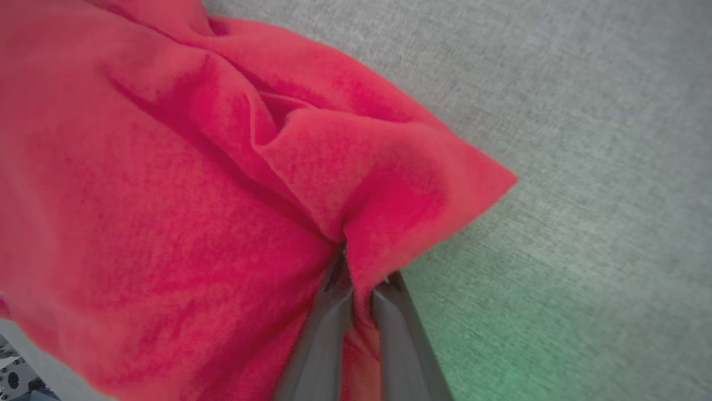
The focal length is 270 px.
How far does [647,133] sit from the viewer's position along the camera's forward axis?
8.4 centimetres

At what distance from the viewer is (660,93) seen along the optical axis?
0.280ft

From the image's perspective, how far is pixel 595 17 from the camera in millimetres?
89

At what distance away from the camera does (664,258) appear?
0.265 ft

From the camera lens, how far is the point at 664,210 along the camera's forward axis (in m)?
0.082

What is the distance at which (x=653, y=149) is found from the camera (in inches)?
3.32

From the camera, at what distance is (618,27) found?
0.284 feet

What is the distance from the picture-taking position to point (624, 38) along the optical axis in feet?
0.283

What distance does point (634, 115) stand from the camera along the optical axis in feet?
0.279
